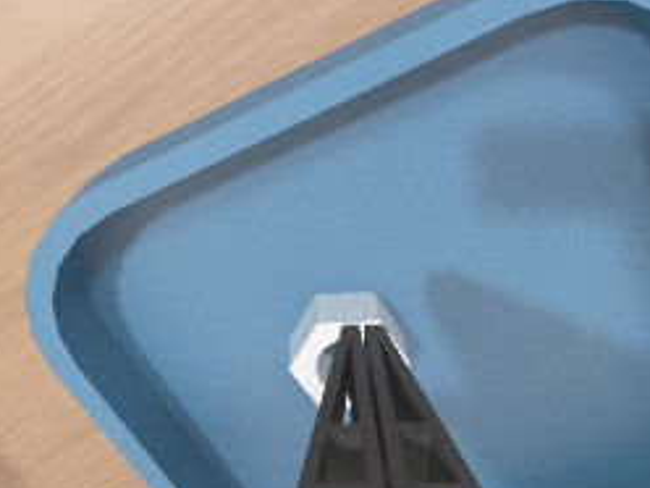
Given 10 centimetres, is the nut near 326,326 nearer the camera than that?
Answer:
No.
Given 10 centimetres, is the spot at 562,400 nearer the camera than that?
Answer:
No.
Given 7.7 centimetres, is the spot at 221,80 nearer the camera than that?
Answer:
No.
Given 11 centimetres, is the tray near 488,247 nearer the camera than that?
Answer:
No.
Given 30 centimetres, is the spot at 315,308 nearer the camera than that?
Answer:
Yes.
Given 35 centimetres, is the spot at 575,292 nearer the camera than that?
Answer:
Yes.
